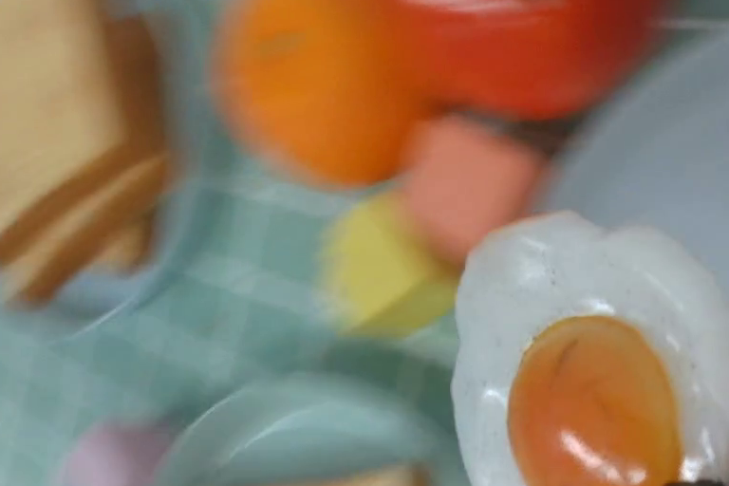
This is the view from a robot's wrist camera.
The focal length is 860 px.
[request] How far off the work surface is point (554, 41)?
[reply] 60 mm
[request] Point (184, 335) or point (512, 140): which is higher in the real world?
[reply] point (512, 140)
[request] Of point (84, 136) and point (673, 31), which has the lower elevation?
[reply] point (673, 31)
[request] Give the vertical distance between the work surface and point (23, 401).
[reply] 0 mm
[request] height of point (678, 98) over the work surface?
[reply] 16 mm
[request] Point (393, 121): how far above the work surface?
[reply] 39 mm
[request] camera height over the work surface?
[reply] 252 mm
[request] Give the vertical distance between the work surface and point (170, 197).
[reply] 19 mm
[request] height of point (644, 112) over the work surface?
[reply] 19 mm
